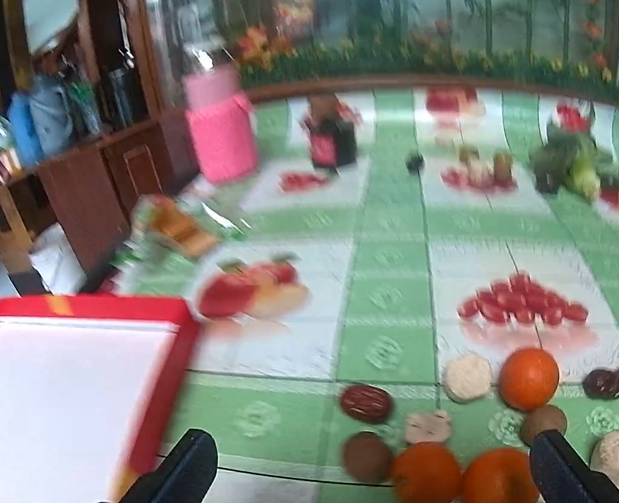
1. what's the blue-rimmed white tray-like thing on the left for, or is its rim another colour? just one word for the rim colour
red
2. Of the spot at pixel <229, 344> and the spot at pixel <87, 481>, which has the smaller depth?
the spot at pixel <87, 481>
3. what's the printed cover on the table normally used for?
protecting and decorating the table
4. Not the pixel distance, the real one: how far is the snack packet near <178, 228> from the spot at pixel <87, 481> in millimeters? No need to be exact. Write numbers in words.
two hundred forty-five millimetres
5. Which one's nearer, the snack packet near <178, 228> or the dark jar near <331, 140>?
the snack packet
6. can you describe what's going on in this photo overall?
it's a slightly blurry view across a table with a checked, fruit-print cover. small round items are grouped near the front, with a tray-like thing on the left and some containers and leafy greens further back. behind the table there's wooden furniture and a backdrop decorated with plants and flowers.
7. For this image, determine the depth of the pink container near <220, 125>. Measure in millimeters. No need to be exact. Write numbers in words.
four hundred twenty-six millimetres
